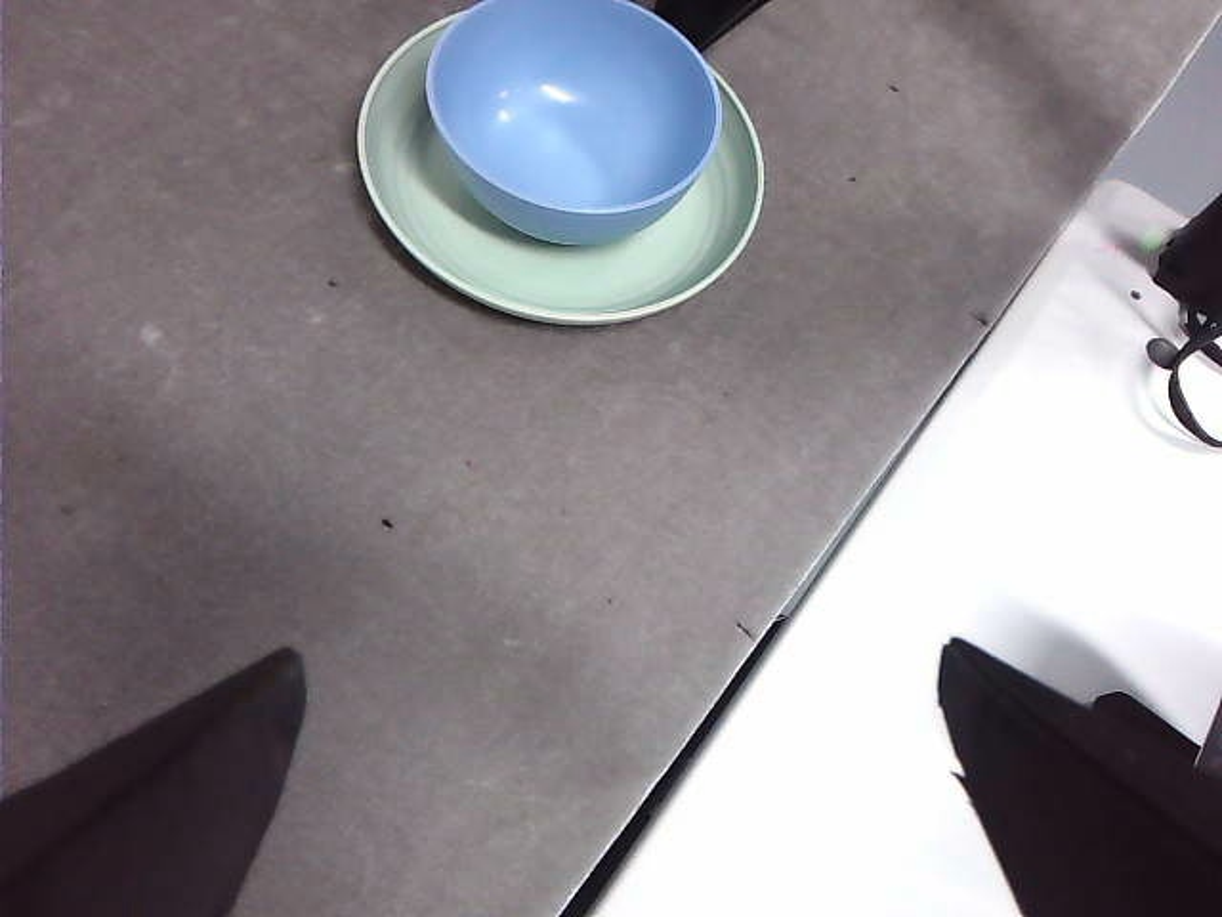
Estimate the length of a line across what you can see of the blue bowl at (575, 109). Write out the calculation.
Real span: about 13.2 cm
Opposite edges: (436, 122), (718, 122)
Span in the image = 718 - 436 = 282 px
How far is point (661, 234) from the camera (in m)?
0.45
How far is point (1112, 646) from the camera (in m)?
0.40
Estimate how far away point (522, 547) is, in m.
0.37
